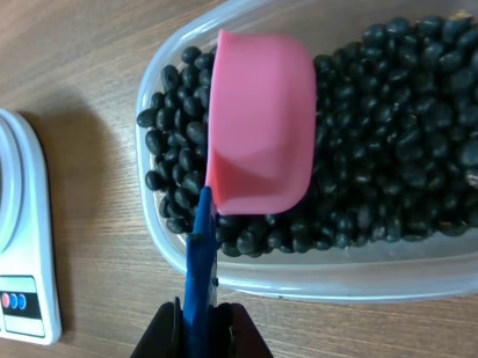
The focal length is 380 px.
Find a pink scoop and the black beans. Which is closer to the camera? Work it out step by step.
Pink scoop: pixel (261, 123), depth ≈ 12.7 cm
Black beans: pixel (418, 128), depth ≈ 15.5 cm
Compare the depths: 12.7 < 15.5
Answer: pink scoop
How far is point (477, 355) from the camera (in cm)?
16.5
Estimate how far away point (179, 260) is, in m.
0.167
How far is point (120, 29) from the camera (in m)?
0.294
